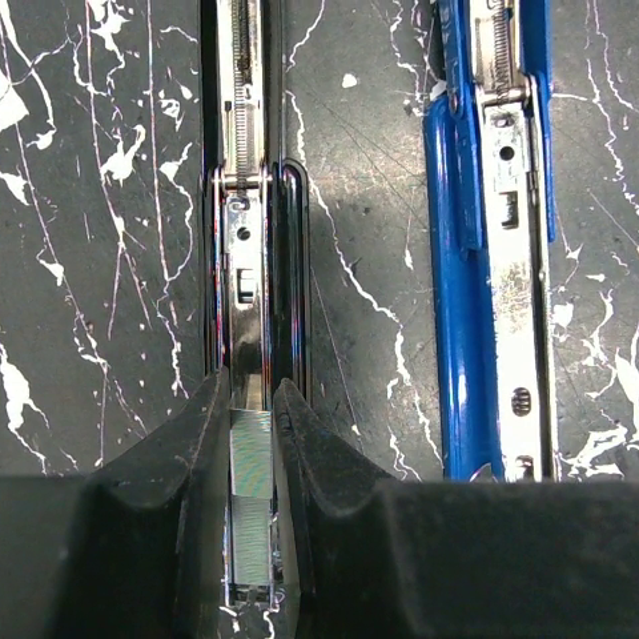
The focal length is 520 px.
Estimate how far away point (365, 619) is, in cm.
3.8
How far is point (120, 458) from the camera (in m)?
0.088
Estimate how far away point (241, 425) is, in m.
0.162
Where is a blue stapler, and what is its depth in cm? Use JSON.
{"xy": [487, 129], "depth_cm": 14.1}
